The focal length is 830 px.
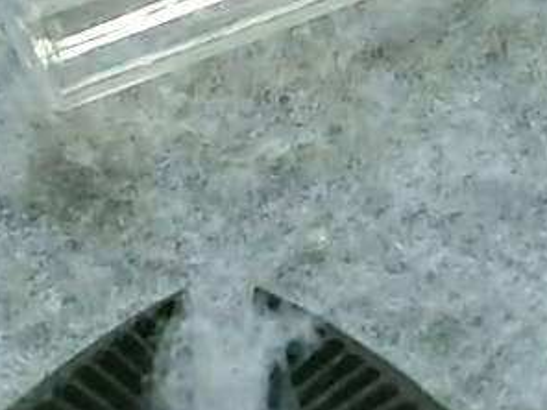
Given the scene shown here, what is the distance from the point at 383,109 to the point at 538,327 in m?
0.049

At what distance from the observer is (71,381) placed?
11.3 centimetres

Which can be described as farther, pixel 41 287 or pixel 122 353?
pixel 41 287

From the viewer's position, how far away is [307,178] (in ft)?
0.521

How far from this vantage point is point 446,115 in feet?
0.531

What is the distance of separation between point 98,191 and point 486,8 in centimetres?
8.5

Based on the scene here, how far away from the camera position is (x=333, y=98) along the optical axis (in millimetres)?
163

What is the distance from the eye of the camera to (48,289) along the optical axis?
0.154 m

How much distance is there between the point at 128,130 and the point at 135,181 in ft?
0.035

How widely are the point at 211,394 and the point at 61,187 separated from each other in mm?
48

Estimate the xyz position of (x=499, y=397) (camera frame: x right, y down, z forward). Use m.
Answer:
(0.040, 0.034, 0.149)

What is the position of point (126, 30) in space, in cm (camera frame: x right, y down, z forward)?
(-3.0, -3.5, 16.6)

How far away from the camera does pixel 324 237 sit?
0.513 feet

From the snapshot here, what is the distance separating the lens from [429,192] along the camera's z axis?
15.8 centimetres

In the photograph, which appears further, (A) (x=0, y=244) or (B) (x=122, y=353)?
(A) (x=0, y=244)

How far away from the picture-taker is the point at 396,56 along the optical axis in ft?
0.540

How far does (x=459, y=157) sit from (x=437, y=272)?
0.074 ft

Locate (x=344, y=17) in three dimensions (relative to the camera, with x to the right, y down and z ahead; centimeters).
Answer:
(1.4, -3.8, 16.7)

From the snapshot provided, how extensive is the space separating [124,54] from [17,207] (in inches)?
1.45

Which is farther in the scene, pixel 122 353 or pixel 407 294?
pixel 407 294

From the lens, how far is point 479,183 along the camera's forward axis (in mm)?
159
